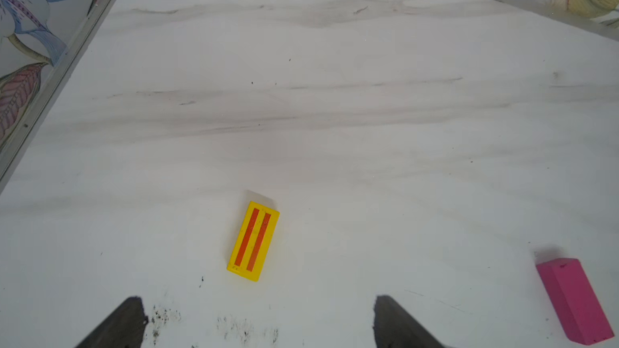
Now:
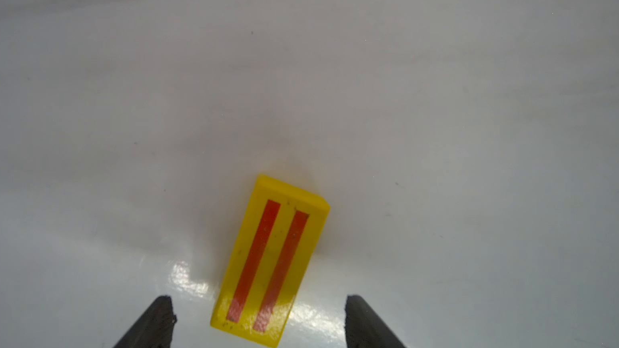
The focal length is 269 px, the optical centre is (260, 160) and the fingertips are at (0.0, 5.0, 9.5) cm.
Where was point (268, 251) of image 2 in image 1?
[254, 231]
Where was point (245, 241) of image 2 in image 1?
[244, 226]
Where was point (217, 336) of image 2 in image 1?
[229, 277]
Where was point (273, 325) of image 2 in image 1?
[256, 267]
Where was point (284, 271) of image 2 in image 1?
[260, 241]
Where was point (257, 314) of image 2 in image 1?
[248, 262]
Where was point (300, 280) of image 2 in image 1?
[268, 245]
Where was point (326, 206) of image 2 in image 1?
[279, 212]
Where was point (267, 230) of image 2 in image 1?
[253, 221]
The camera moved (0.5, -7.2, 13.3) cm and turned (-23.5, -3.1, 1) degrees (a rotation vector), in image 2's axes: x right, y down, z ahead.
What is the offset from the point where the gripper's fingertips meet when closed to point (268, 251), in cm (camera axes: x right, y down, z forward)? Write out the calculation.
Match in image 1: (254, 231)
Lens distortion: small
Corrected for the turn = (254, 231) rotated by (23.5, 3.1, -1) degrees = (269, 119)
Shift in y = 119 - 251 = -132 px
Pixels from centre = 119 - 160 = -41 px
Depth = (focal length × move down - pixels from centre × move ahead) / shift = (269 × (-7.2) - (-41) × 13.3) / (-132) = (-1936.8 - (-545.3)) / (-132) = -1391.5 / (-132) = 10.5 cm
Right of the camera ≈ 0.3 cm
Down from the camera ≈ 3.3 cm
From the fingertips = (right, down, depth) - fingertips = (0.3, 3.3, 10.5) - (0.0, 5.0, 9.5) = (0.3, -1.7, 1.0) cm
Would closing now pinch that exact spot? no
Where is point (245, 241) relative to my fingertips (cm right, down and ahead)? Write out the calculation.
Match in image 1: (244, 226)
Lens distortion: small
Corrected for the turn = (244, 226) rotated by (23.5, 3.1, -1) degrees = (259, 114)
Shift in y = 114 - 241 = -127 px
Pixels from centre = 114 - 160 = -46 px
Depth = (focal length × move down - pixels from centre × move ahead) / shift = (269 × (-7.2) - (-46) × 13.3) / (-127) = (-1936.8 - (-611.8)) / (-127) = -1325 / (-127) = 10.4 cm
Right of the camera ≈ -0.6 cm
Down from the camera ≈ 3.0 cm
From the fingertips = (right, down, depth) - fingertips = (-0.6, 3.0, 10.4) - (0.0, 5.0, 9.5) = (-0.6, -2.0, 0.9) cm
Would closing now pinch that exact spot? no
